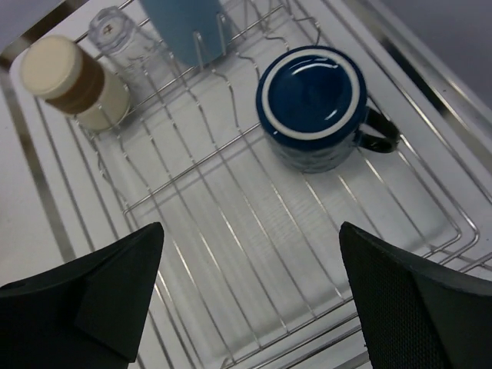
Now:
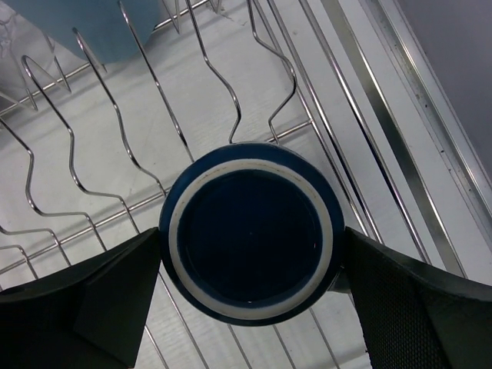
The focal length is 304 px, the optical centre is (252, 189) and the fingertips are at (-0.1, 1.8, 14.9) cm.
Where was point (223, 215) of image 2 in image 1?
[293, 82]
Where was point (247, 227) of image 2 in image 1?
[308, 88]
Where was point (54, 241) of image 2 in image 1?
[169, 180]
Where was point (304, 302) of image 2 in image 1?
[345, 124]
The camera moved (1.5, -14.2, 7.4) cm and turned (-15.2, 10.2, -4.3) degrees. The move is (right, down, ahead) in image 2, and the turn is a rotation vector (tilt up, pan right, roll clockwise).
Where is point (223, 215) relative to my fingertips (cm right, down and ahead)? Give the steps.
Same point in image 1: (293, 82)
Lens distortion: small
With the camera's turn undone = (293, 82) rotated by (15.2, -10.2, 4.3) degrees = (253, -17)
Parallax in y = -17 - 215 = -232 px
Pixels from centre = -17 - 189 = -206 px
Depth = (focal length * move down - pixels from centre * move ahead) / parallax = (304 * (-14.2) - (-206) * 7.4) / (-232) = (-4316.8 - (-1524.4)) / (-232) = -2792.4 / (-232) = 12.0 cm
Right of the camera = (x - centre x) * depth / focal length = (223 - 252) * 12.0 / 304 = -1.1 cm
Down from the camera = (y - centre y) * depth / focal length = (215 - 189) * 12.0 / 304 = 1.0 cm
Offset = (right, down, depth) - fingertips = (-1.1, 1.0, 12.0) - (-0.1, 1.8, 14.9) = (-1.0, -0.8, -2.9) cm
Is that point where the fingertips would close? no
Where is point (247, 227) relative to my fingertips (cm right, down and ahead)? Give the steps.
Same point in image 1: (308, 88)
Lens distortion: small
With the camera's turn undone = (308, 88) rotated by (15.2, -10.2, 4.3) degrees = (268, -6)
Parallax in y = -6 - 227 = -233 px
Pixels from centre = -6 - 189 = -195 px
Depth = (focal length * move down - pixels from centre * move ahead) / parallax = (304 * (-14.2) - (-195) * 7.4) / (-233) = (-4316.8 - (-1443)) / (-233) = -2873.8 / (-233) = 12.3 cm
Right of the camera = (x - centre x) * depth / focal length = (247 - 252) * 12.3 / 304 = -0.2 cm
Down from the camera = (y - centre y) * depth / focal length = (227 - 189) * 12.3 / 304 = 1.5 cm
Offset = (right, down, depth) - fingertips = (-0.2, 1.5, 12.3) - (-0.1, 1.8, 14.9) = (-0.1, -0.3, -2.6) cm
Is that point where the fingertips would close? no
